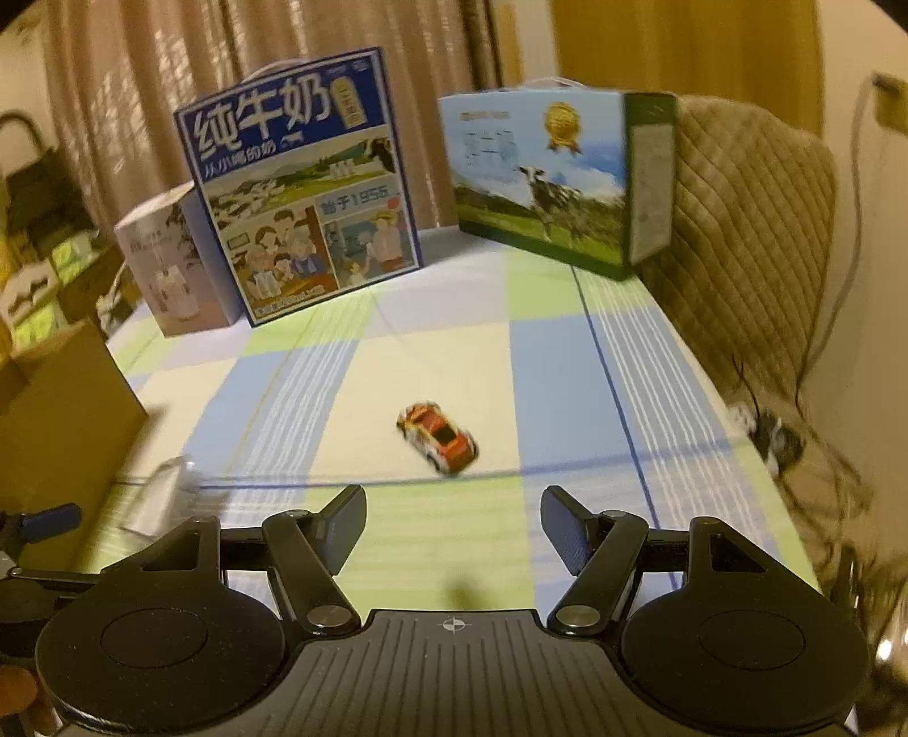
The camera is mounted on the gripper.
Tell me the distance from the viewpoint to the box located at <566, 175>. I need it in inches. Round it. 15 in
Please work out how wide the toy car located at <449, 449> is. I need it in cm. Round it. 3 cm
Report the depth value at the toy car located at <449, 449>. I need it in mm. 267 mm
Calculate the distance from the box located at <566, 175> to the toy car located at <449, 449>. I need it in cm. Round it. 32 cm
